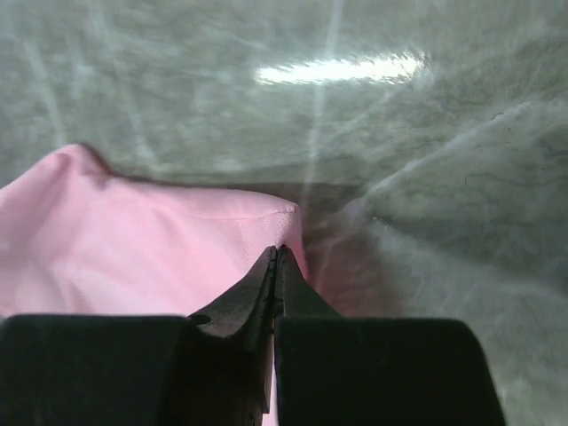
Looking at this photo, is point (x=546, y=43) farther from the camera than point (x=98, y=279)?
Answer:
nope
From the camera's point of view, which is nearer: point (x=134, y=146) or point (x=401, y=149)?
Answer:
Point (x=401, y=149), I think.
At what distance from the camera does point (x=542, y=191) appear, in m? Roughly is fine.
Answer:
I'd estimate 0.12 m.
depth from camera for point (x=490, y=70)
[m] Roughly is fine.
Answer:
Its depth is about 0.12 m.
